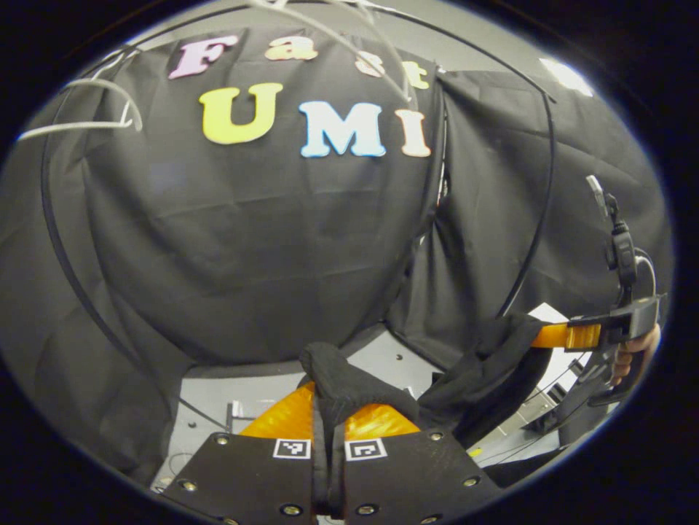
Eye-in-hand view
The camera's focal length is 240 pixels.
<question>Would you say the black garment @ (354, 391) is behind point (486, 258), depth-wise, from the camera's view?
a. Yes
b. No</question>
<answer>b</answer>
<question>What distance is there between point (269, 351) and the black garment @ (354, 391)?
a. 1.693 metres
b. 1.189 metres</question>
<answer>b</answer>
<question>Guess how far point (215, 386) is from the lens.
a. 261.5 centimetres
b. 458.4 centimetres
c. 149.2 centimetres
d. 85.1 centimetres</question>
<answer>d</answer>
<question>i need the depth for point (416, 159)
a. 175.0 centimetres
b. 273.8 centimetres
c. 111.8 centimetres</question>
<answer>c</answer>
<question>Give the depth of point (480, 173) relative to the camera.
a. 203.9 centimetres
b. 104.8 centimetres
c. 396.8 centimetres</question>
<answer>b</answer>
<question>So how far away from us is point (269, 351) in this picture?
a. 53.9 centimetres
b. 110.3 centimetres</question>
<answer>b</answer>
